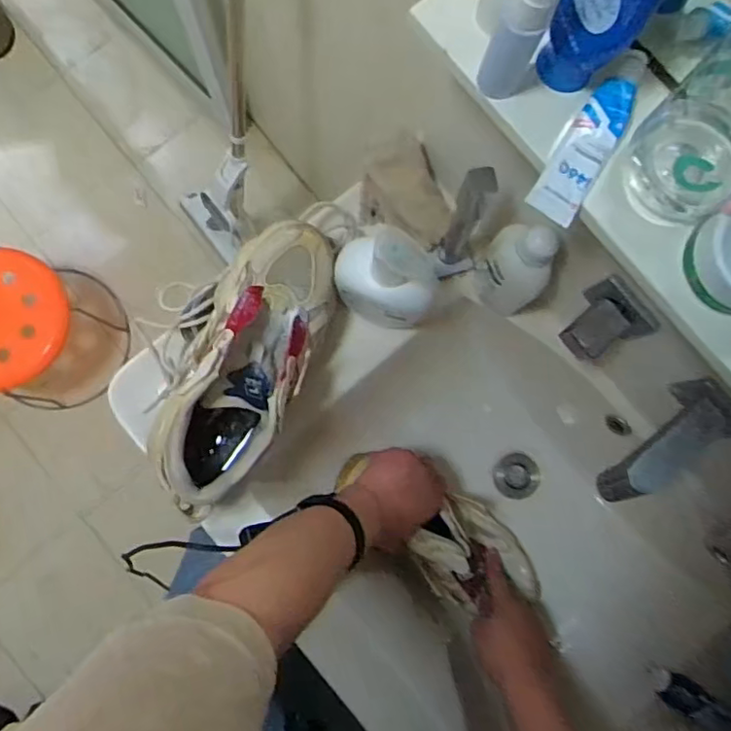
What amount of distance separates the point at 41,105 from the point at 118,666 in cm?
160.3

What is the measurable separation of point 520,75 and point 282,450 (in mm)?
424

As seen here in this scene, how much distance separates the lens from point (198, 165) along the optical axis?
56.88 inches

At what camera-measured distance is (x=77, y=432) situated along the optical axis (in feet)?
4.490

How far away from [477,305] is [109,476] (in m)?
1.051

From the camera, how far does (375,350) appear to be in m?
0.655

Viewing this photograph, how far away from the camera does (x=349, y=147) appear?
98.3 centimetres

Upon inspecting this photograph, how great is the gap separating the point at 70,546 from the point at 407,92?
3.881ft

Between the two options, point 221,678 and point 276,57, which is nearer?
point 221,678

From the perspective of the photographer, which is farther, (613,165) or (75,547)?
(75,547)

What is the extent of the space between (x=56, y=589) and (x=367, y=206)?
3.767ft

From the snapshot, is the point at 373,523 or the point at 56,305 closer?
the point at 373,523

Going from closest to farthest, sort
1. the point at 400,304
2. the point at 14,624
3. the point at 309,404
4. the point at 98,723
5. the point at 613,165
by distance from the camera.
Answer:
the point at 98,723, the point at 613,165, the point at 400,304, the point at 309,404, the point at 14,624

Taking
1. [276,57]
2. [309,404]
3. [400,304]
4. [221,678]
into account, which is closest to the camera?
[221,678]

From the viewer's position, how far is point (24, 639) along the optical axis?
4.160 ft

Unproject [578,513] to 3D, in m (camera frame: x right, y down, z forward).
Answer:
(0.265, 0.184, 0.741)

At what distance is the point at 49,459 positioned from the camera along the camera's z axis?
1.354 meters

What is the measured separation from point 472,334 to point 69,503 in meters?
1.082

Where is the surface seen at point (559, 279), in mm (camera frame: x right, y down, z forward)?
(198, -88, 608)

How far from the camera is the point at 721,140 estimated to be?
0.374 m

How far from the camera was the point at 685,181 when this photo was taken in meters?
0.345

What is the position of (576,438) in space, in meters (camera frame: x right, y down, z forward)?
(0.256, 0.089, 0.723)

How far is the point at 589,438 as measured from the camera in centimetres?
71.0
